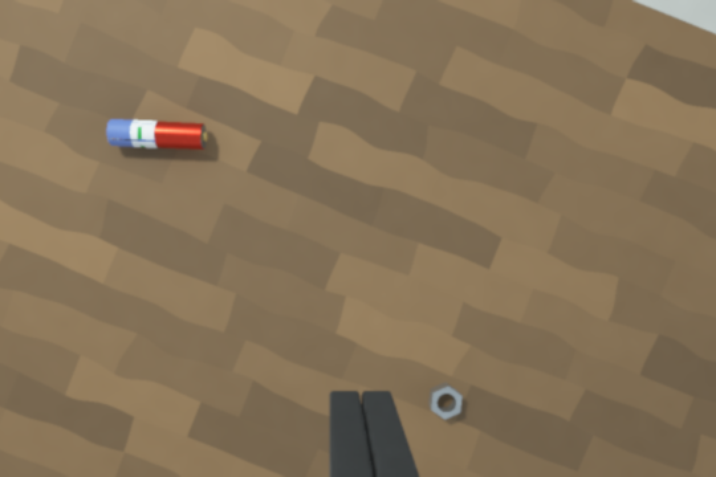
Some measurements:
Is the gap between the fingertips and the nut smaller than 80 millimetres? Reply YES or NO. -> NO
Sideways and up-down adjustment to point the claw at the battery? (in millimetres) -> left 100 / up 103
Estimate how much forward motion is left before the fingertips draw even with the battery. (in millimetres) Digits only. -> 135
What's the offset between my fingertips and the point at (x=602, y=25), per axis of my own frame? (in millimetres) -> right 144 / up 165 / forward 149
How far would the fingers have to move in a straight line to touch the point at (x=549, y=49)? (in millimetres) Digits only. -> 241
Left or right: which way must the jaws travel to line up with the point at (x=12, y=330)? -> left
